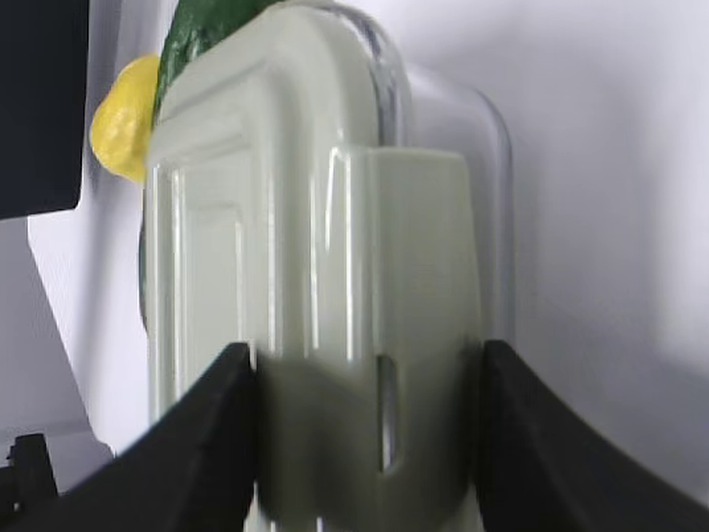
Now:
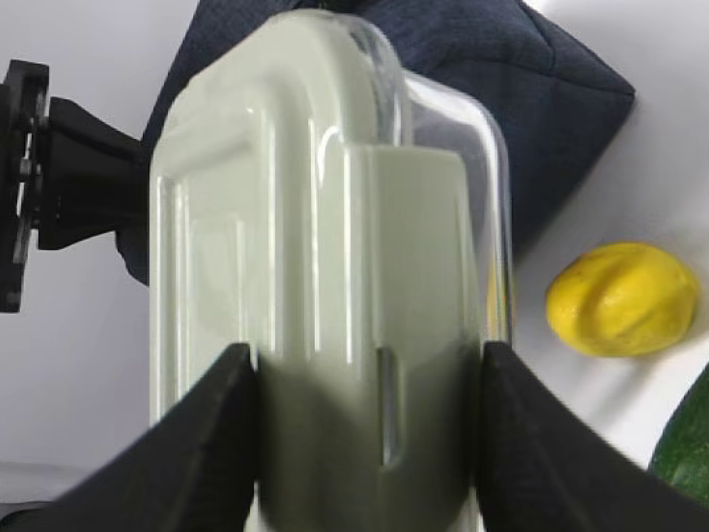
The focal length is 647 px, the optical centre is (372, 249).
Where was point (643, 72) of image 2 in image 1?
out of view
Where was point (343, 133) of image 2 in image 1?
moved
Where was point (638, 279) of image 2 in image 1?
[120, 94]
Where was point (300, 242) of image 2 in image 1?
moved
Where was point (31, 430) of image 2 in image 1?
out of view
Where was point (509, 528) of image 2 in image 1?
on the gripper
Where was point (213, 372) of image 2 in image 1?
on the gripper
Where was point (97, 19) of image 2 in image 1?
out of view
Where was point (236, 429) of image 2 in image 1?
on the gripper
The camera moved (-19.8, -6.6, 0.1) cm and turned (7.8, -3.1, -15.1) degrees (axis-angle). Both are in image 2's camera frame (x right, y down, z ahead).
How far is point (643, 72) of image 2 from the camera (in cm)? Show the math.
Match in image 1: out of view, so can't triangulate
Estimated depth ≈ 36.8 cm
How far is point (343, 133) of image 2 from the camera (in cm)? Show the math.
Match in image 1: it moved, so can't triangulate
Estimated depth ≈ 9.6 cm
